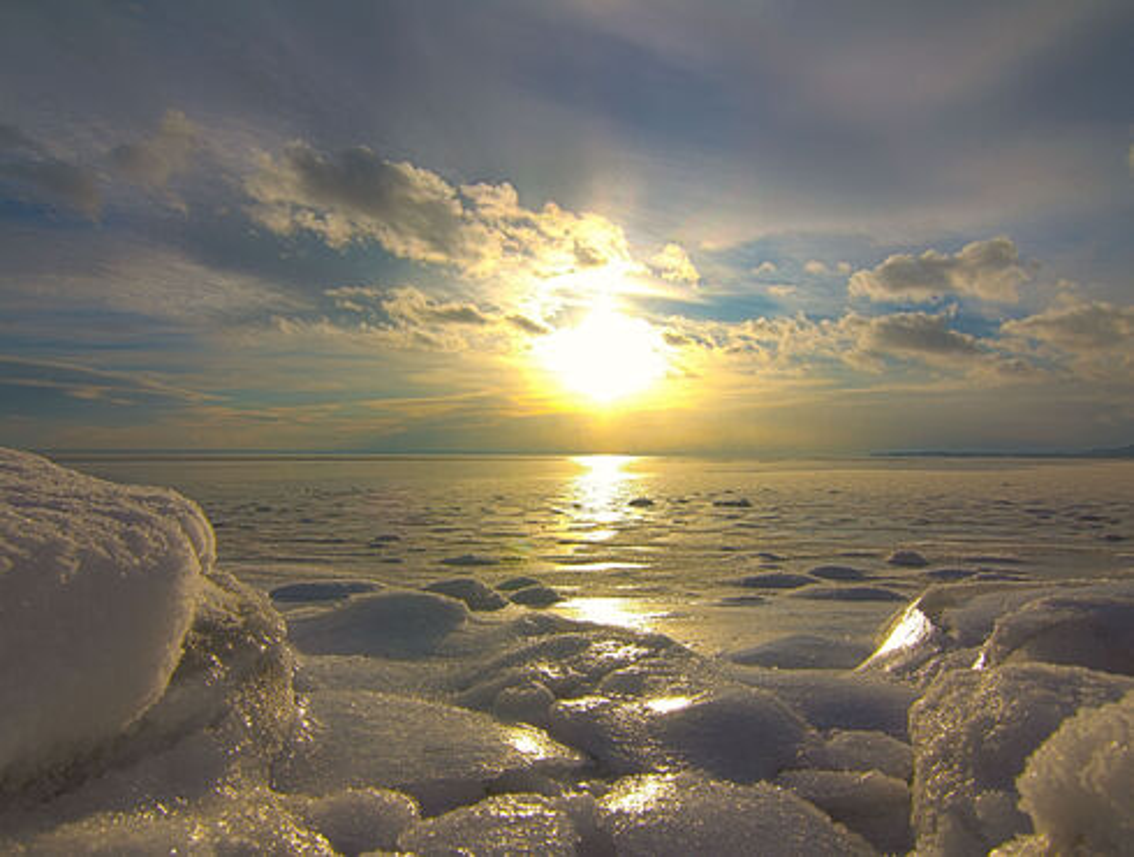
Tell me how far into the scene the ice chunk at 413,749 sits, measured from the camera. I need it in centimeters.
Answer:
169.0 centimeters
